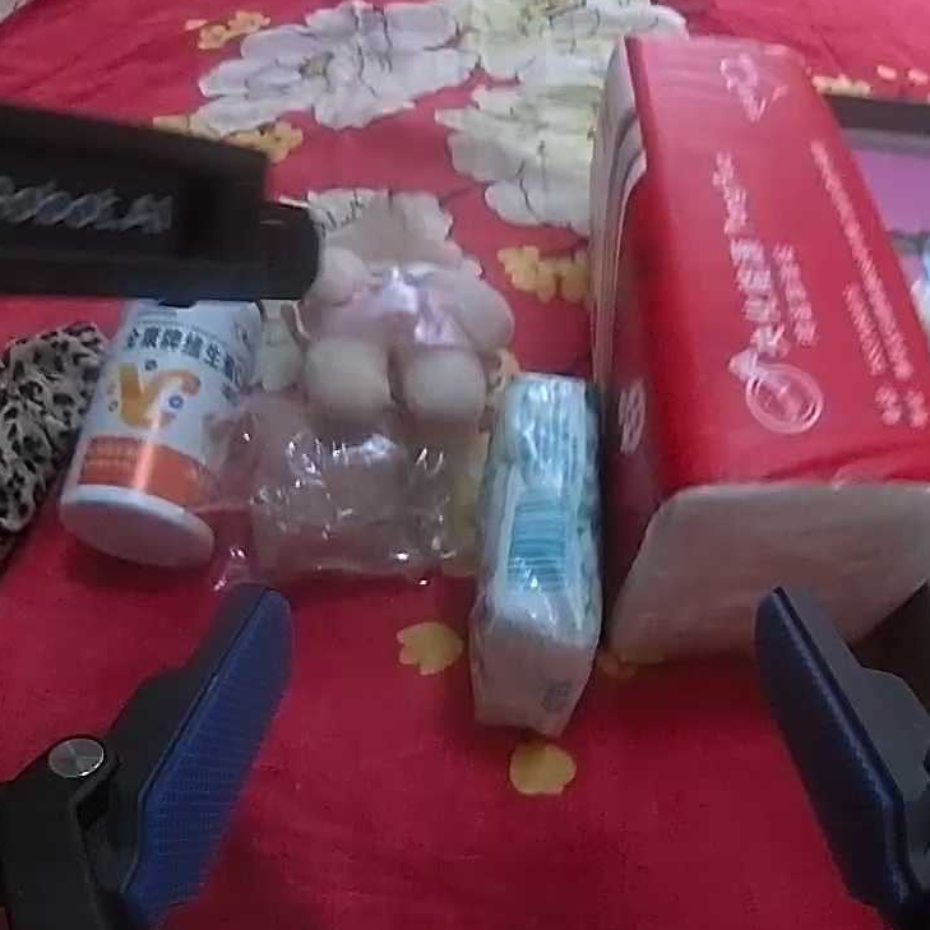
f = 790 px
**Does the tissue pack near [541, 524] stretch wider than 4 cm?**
no

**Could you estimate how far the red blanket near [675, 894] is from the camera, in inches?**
about 6.1 in

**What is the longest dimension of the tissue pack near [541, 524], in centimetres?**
about 8.9 cm

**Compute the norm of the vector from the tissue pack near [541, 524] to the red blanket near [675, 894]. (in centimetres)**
about 9.6 cm

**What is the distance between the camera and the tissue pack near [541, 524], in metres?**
about 0.167 m

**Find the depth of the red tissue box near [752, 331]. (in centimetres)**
about 16.4 cm

